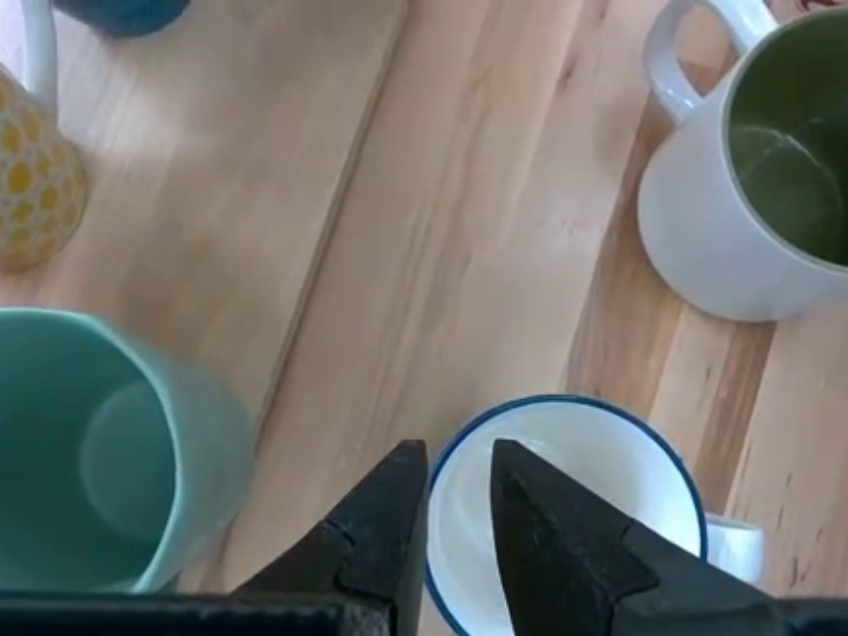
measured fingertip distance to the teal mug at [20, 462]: 172 millimetres.
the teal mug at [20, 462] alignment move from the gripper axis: Left 139 millimetres; down 49 millimetres.
